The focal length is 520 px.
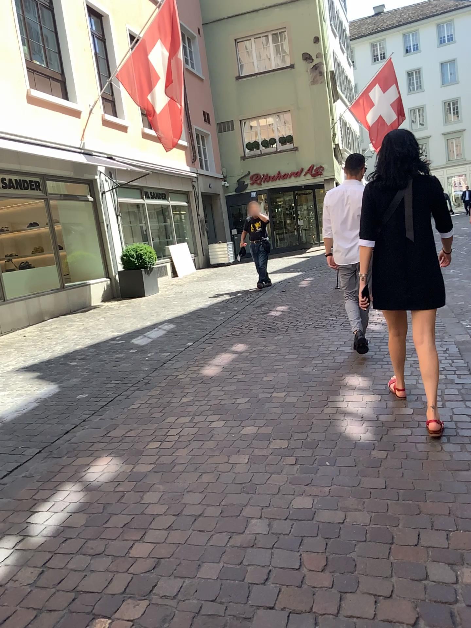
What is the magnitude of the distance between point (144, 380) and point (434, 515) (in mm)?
3100

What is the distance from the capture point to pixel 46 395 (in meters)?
4.71

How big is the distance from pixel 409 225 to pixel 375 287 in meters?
0.40

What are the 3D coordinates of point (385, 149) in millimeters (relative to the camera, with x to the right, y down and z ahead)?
(836, -914, 2943)

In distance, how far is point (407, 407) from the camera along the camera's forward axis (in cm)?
341

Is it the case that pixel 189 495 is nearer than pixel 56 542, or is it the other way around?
pixel 56 542

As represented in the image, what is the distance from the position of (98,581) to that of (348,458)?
138 centimetres

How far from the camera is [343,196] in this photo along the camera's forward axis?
449 cm

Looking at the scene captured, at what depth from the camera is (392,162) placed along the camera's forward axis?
9.51 ft

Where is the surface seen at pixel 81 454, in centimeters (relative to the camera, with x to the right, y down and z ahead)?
(-98, 90, 331)

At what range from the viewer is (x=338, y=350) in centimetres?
493

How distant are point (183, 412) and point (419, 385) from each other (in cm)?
166

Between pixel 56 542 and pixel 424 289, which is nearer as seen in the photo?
pixel 56 542

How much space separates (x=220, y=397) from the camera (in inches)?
159

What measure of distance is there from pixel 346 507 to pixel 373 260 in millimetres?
1444

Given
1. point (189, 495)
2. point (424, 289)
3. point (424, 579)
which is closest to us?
point (424, 579)

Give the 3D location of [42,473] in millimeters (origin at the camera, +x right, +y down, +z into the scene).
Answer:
(-1156, 958, 3109)

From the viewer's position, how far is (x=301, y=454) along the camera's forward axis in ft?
9.47

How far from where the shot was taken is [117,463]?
3084 millimetres

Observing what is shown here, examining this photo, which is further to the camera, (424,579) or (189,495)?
(189,495)

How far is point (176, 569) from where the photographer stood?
79.8 inches

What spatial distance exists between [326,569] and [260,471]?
86cm

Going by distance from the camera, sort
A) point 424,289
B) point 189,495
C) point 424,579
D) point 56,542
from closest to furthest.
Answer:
point 424,579
point 56,542
point 189,495
point 424,289
